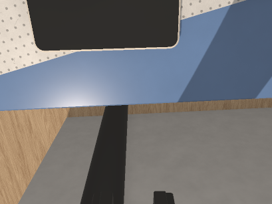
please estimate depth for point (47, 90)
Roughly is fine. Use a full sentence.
Along the camera's viewing axis, point (47, 90) is 303 millimeters out.
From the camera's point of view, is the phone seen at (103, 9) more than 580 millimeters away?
No.
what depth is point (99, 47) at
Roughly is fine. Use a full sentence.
The distance between the lens and point (99, 47) is 275 millimeters.
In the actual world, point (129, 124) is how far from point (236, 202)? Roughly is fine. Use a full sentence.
A straight line from point (129, 124) to point (236, 202) would be 521 millimeters long.
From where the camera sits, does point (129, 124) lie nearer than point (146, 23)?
No.
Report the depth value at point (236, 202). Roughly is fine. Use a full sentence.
In this image, the depth of point (236, 202) is roughly 578 millimeters.
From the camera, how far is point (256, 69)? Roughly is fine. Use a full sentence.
The range from the camera to point (256, 69) is 297 millimeters.
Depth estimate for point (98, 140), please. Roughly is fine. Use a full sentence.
The picture puts point (98, 140) at a depth of 700 millimeters.
